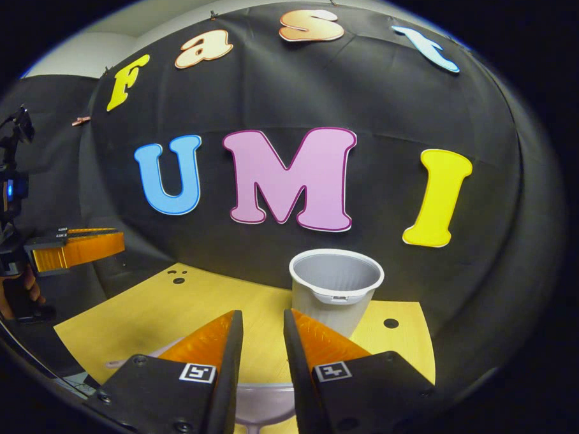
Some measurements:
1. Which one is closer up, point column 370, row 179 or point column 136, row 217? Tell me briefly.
I'd say point column 370, row 179.
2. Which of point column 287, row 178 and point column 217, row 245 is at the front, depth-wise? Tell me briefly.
It's point column 287, row 178.
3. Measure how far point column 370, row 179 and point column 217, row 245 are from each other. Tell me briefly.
Roughly 484 mm.
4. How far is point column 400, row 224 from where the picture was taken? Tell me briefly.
It's roughly 439 mm from the lens.
